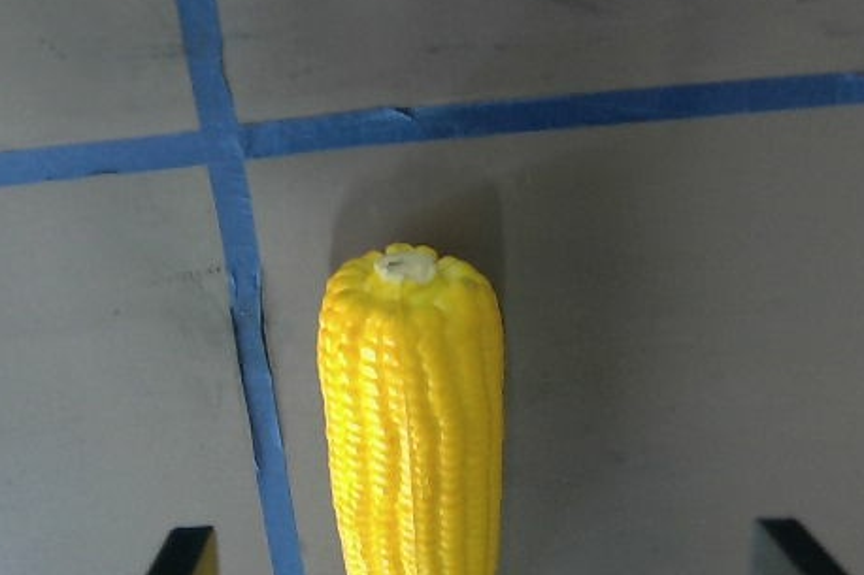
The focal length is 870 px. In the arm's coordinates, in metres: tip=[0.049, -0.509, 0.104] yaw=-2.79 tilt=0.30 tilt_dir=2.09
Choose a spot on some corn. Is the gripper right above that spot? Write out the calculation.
Corn: pixel (410, 349)
Where the gripper would land: (444, 360)
Gap right in the picture ≈ -0.009 m
Gap up in the picture ≈ 0.003 m
Picture right, in the arm's axes = (cos(yaw), sin(yaw)) = (cos(-2.79), sin(-2.79)) = (-0.939, -0.344)
Picture up, in the arm's axes = (-sin(yaw), cos(yaw)) = (0.344, -0.939)
Move = gap right × picture right + gap up × picture up = -0.009 × (-0.939, -0.344) + 0.003 × (0.344, -0.939) = (0.009, 0.000) m
Goal = tip + move = (0.049, -0.509) + (0.009, 0.000) = (0.058, -0.509) m
Length of the move = √(0.009² + 0.000²) = 0.009 m
Lined up (within 0.02 m)? 0.009 < 0.02, so yes
